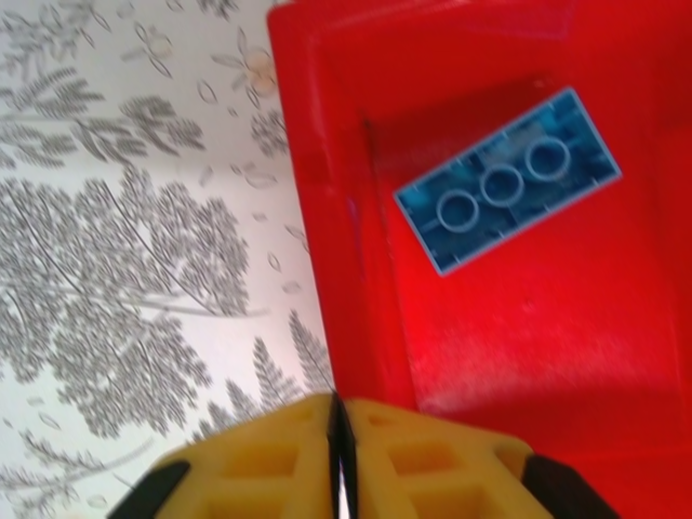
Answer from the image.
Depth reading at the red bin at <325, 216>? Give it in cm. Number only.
10.6
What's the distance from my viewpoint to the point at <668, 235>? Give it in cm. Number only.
15.4
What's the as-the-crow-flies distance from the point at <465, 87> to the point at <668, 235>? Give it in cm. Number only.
9.3
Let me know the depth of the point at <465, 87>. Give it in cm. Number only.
14.8
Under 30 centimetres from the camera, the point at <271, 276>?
Yes
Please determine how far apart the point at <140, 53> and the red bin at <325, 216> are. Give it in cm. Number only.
11.2
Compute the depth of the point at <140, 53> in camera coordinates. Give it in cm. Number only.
15.8
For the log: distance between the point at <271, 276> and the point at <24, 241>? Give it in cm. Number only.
9.7
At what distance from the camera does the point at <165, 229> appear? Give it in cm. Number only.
16.4
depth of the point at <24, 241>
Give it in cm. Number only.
16.3
